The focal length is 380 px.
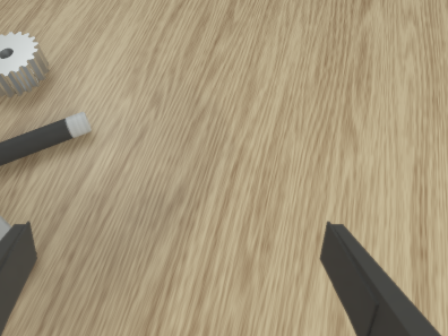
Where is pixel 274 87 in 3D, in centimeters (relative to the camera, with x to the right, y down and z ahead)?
(3.5, -5.7, 26.8)

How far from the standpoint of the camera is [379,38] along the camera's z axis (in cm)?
29.2

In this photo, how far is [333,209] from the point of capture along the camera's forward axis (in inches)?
8.77

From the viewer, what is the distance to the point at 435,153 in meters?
0.241

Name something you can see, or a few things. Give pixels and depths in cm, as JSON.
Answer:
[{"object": "gear", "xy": [15, 68], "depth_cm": 25.0}]

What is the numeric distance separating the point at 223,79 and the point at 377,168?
0.379ft

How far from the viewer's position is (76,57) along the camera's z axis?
0.940ft

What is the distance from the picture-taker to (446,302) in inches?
7.88

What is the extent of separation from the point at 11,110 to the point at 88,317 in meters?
0.163

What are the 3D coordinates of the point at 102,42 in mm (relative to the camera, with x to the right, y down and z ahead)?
(-101, -104, 295)

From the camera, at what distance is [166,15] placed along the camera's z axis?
311 millimetres

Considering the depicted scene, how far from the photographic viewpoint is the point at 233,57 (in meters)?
0.284

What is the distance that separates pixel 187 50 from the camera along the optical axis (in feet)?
0.946
